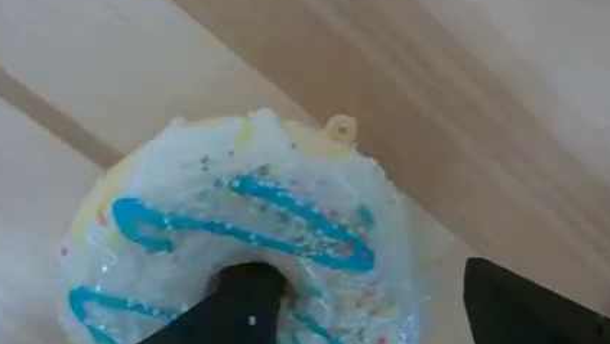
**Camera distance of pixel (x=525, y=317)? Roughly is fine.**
roughly 8 centimeters

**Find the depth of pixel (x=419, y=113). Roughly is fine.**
roughly 12 centimeters

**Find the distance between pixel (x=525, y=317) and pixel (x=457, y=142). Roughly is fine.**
roughly 6 centimeters

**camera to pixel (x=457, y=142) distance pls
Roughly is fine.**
roughly 12 centimeters

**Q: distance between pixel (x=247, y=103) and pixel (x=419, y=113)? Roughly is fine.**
roughly 4 centimeters

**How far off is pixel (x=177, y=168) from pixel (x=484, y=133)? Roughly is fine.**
roughly 8 centimeters

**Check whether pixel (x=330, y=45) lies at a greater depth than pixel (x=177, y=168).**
yes

